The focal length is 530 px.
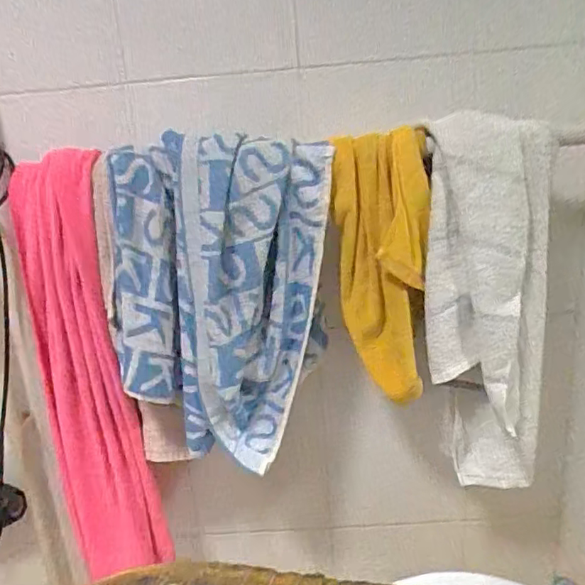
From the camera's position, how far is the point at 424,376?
27.17 inches

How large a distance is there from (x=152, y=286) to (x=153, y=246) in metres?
0.050

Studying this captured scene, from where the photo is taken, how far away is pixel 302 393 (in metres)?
0.778

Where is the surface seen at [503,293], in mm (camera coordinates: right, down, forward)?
(259, 1, 648)

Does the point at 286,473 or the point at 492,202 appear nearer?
the point at 492,202

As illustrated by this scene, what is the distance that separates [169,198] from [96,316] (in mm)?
187

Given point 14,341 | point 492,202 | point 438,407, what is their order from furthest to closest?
point 14,341
point 438,407
point 492,202

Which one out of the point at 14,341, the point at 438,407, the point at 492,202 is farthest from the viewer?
the point at 14,341

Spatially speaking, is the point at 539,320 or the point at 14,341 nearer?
the point at 539,320

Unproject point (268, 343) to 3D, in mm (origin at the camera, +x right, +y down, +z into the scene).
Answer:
(-34, 70, 725)

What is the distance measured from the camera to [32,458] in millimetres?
869

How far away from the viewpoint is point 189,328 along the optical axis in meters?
0.680

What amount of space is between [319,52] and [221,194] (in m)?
0.204

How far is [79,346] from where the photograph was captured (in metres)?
0.738

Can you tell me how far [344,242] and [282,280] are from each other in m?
0.095

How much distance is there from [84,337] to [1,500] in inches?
16.03

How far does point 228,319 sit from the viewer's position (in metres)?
0.684

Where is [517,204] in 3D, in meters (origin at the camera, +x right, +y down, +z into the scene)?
(0.272, -0.107, 0.635)

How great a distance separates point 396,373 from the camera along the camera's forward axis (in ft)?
2.361

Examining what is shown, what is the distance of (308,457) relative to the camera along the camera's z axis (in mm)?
765

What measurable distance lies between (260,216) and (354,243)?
12.7cm

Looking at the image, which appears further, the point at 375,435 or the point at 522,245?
the point at 375,435

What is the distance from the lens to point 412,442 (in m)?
0.746
